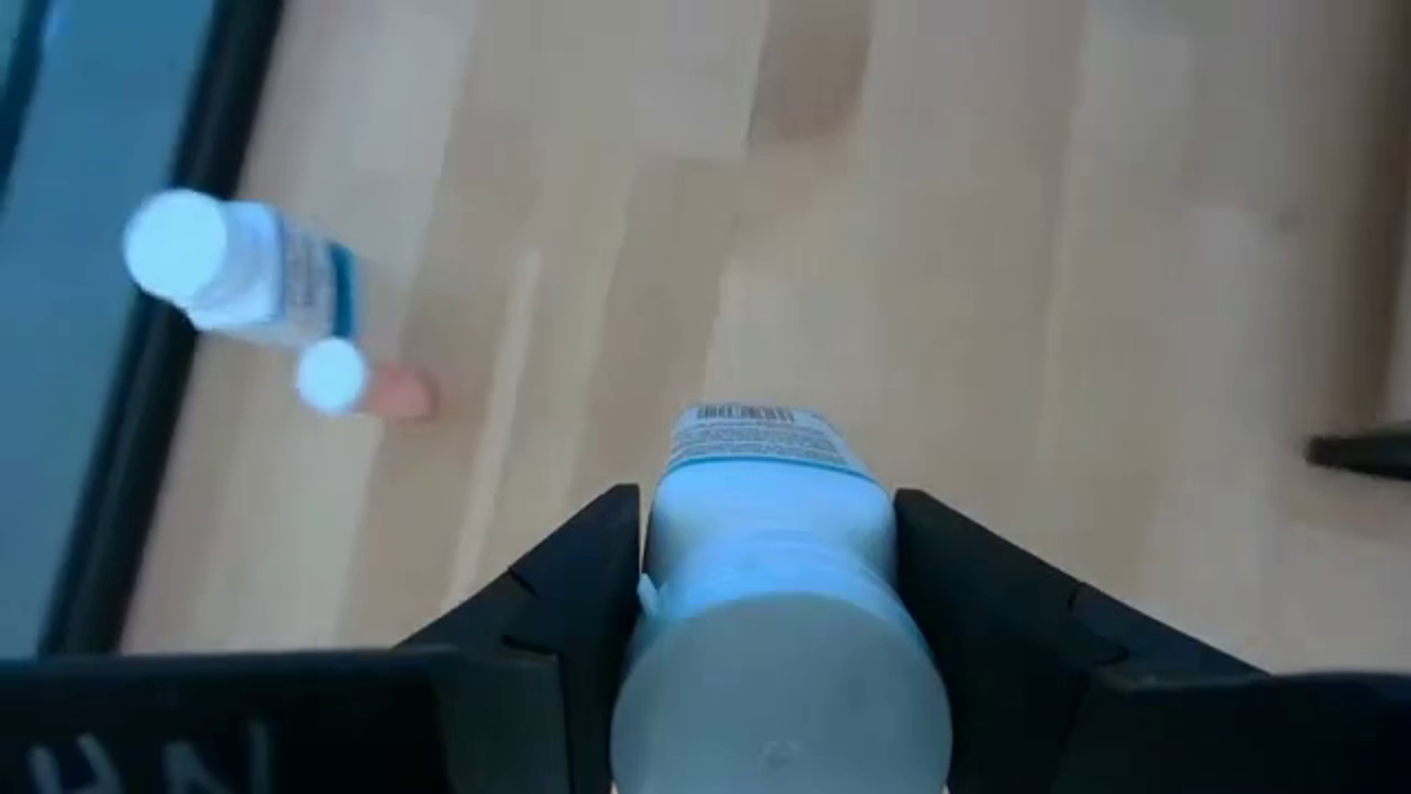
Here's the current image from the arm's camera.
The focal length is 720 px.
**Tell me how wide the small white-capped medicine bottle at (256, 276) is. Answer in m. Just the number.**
0.05

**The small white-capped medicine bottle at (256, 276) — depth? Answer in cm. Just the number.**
26

